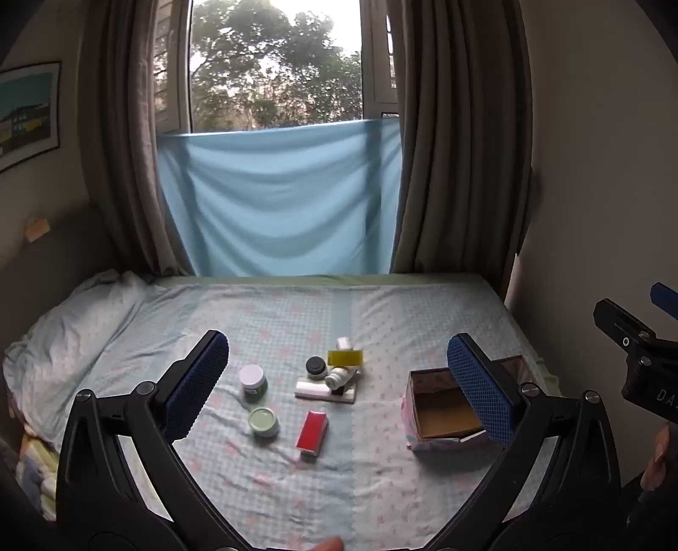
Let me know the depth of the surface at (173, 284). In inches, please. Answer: 43.4
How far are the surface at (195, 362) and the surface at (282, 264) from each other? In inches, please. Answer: 45.7
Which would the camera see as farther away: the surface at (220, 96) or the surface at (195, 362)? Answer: surface at (220, 96)
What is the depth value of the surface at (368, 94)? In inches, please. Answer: 37.4
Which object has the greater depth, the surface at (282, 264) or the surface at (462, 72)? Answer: surface at (282, 264)
